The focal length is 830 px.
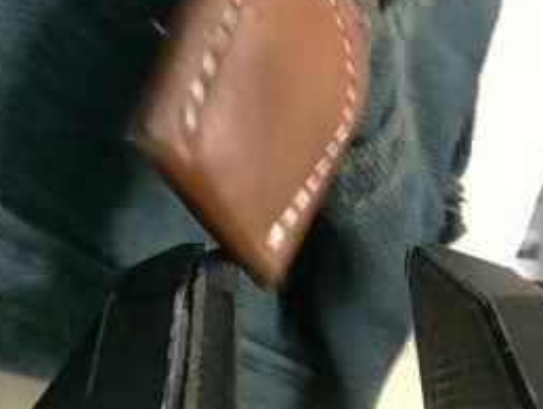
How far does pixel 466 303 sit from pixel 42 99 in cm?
4.8

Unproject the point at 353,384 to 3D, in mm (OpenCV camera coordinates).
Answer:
(14, 31, 140)

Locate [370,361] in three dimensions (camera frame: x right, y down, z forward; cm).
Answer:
(1.7, 2.7, 14.0)

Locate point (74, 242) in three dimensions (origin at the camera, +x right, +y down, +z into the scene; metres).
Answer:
(-0.023, 0.004, 0.097)

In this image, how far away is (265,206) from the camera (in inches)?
3.53

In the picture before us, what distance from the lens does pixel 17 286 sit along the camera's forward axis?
0.087 metres

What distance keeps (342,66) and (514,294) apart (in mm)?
35

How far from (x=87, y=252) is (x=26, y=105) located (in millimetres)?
20

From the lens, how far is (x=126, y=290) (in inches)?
3.03

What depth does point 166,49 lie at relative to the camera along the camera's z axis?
0.078 m

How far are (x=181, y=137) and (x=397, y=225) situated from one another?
0.209 ft

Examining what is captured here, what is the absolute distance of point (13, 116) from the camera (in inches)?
3.37

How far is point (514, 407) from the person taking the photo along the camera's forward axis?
0.066m

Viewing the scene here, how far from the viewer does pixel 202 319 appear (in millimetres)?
75

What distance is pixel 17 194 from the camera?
8.9 cm

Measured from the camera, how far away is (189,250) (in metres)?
0.085
